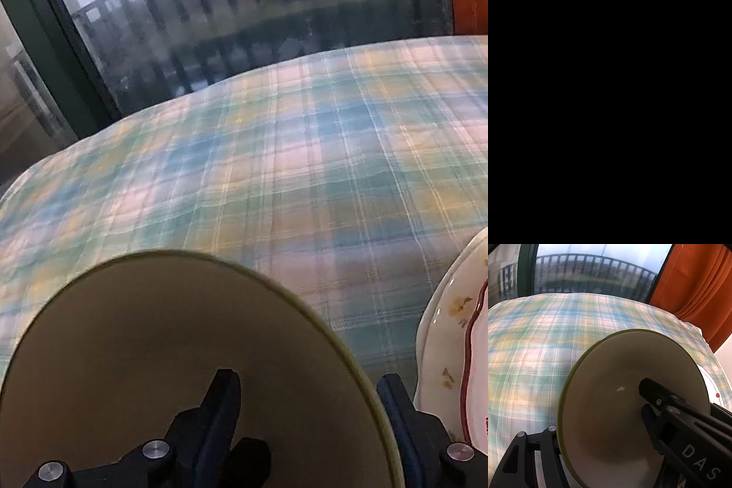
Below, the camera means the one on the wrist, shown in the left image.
Input: the depth at the spot at (212, 458)? Reply in plain English.
Output: I'd say 73 millimetres.
Input: What's the depth to the spot at (283, 175)? Reply in plain English.
Output: Its depth is about 292 millimetres.
Input: How far is the spot at (302, 1) from where the picture was taken? Reply in plain English.
Output: It's 538 millimetres away.
Input: which of the spot at (237, 187) and the spot at (303, 224) does the camera see from farther away
Reply in plain English.
Output: I think the spot at (237, 187).
